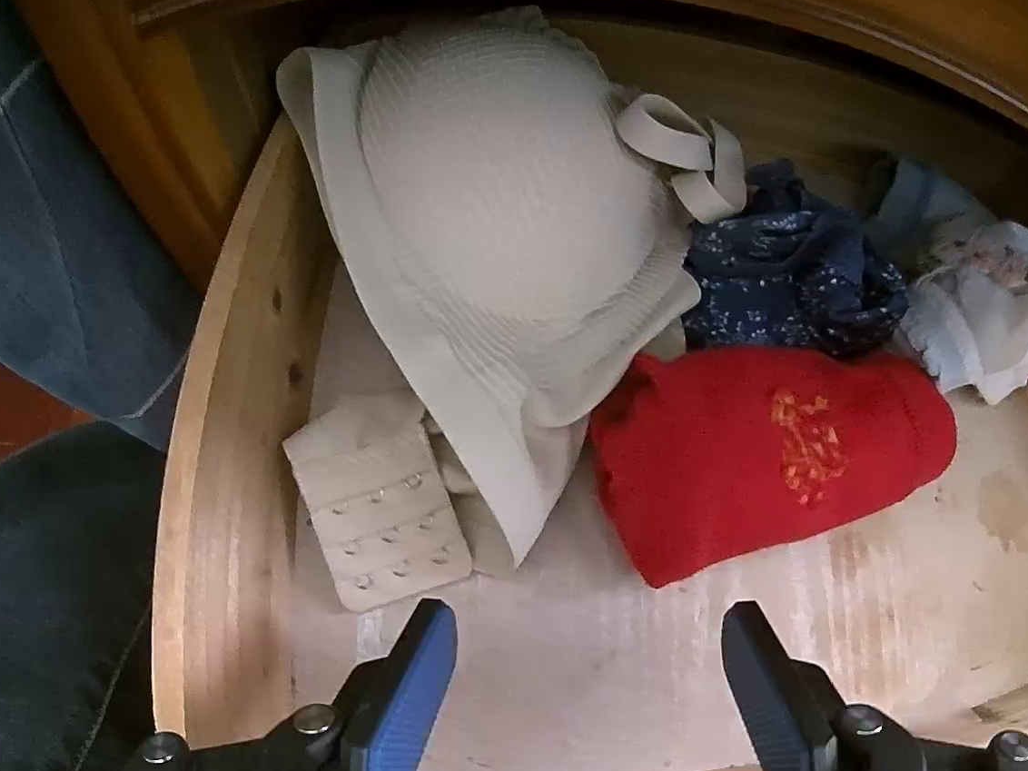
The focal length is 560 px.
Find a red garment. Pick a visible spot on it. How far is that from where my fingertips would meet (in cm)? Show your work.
Where the fingertips would meet: at (585, 601), depth: about 13.1 cm
Red garment: at (725, 452), depth: about 13.7 cm
Ahead = object depth - fingertip depth = 13.7 - 13.1 = 0.6 cm
Right of the fingertips: about 3.5 cm
Down from the fingertips: about -3.6 cm
Total distance = sqrt(ahead^2 + right^2 + down^2) = sqrt(0.6^2 + 3.5^2 + (-3.6)^2) = 5.1 cm
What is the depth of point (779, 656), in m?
0.090
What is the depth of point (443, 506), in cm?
15.0
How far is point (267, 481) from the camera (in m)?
0.137
